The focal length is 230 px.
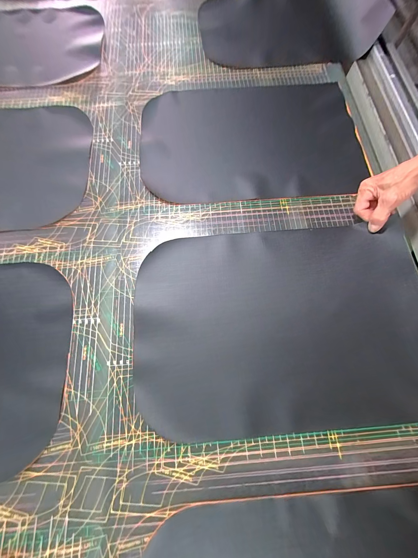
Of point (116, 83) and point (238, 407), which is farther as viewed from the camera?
point (116, 83)

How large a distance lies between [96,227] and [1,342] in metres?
0.241

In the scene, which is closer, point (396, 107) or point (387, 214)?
point (387, 214)

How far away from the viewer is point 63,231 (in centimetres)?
43.1

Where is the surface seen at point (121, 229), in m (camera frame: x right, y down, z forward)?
(-0.167, -0.094, 0.432)

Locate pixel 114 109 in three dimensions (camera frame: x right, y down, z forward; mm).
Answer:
(-216, -386, 522)

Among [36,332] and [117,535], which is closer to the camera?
[117,535]

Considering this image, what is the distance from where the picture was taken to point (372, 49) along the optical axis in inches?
21.14

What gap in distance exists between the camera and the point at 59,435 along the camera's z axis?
327 mm

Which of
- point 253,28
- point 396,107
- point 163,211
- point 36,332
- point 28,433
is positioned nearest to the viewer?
point 28,433

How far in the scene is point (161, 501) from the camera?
30.5 cm

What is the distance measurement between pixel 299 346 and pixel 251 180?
1.115 ft

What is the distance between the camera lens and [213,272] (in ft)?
1.339

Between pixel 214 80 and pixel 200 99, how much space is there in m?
0.068

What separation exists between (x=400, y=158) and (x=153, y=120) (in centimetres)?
53.7

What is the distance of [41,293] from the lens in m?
0.391

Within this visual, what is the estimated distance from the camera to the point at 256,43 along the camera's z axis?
0.639 m

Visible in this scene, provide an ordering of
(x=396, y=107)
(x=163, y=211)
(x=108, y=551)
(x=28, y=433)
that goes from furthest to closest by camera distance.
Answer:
(x=396, y=107), (x=163, y=211), (x=28, y=433), (x=108, y=551)

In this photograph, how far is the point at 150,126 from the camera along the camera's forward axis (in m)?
0.514

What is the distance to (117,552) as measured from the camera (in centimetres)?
28.7

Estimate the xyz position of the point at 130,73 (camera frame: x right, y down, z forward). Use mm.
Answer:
(-191, -498, 556)

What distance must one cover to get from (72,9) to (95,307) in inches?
33.73

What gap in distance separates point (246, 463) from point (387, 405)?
223mm
